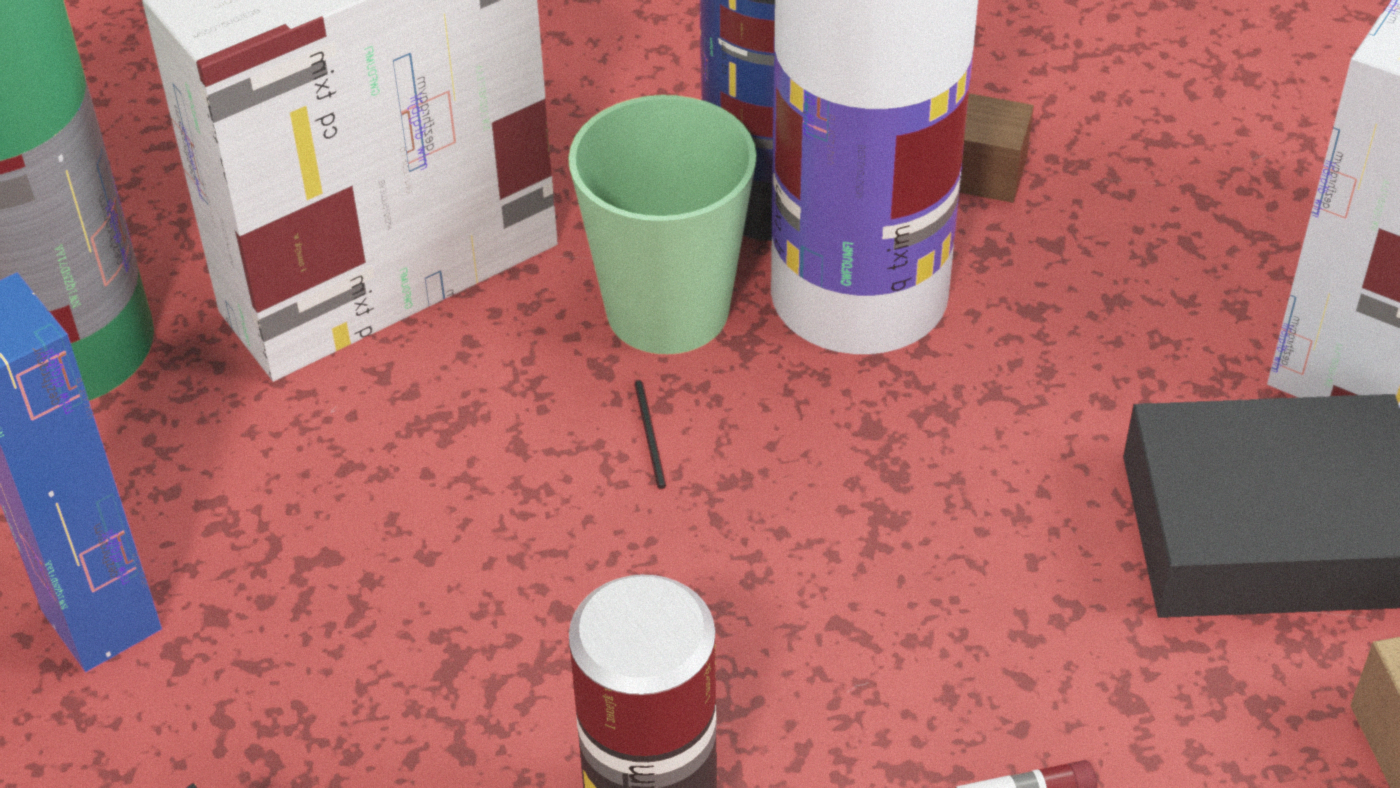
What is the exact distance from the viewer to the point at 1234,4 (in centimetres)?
126.2

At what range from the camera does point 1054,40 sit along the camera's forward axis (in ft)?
4.077

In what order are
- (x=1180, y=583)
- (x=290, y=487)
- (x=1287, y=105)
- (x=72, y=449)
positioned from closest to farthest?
(x=72, y=449), (x=1180, y=583), (x=290, y=487), (x=1287, y=105)

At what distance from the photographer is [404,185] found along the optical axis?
104.8 centimetres

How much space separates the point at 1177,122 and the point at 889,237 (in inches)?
9.72

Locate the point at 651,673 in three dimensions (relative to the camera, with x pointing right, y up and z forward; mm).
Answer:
(-17, -99, 800)

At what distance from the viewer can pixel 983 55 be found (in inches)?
48.62

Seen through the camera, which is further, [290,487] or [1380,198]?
[290,487]

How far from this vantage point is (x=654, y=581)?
2.715ft

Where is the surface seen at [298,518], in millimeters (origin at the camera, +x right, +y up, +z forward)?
(-182, -57, 1022)

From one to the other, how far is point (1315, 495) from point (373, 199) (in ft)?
1.455

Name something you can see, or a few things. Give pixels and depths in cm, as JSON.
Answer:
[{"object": "box", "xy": [64, 490], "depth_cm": 89.1}, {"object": "cup", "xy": [672, 256], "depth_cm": 102.6}]

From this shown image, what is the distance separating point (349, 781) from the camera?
0.928 metres

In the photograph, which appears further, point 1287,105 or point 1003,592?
point 1287,105

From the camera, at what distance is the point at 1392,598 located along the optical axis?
97.3cm

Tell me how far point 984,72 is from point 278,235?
415 millimetres

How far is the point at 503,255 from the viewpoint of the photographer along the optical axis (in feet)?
3.672

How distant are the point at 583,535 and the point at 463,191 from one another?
18.2cm
